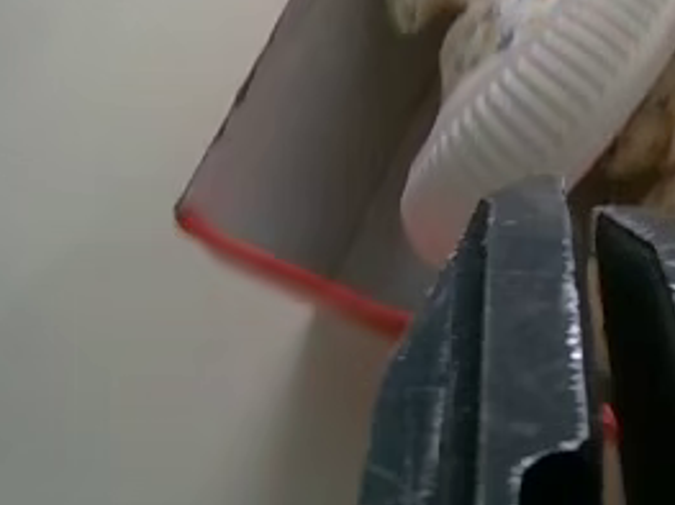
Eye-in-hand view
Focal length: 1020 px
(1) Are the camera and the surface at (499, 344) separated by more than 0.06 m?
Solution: yes
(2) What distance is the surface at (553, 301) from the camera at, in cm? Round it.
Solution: 7 cm
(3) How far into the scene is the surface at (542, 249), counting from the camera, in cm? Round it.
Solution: 8 cm
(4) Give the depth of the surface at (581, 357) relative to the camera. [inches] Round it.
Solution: 3 in
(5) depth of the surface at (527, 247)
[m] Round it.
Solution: 0.08 m
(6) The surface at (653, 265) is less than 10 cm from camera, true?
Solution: yes
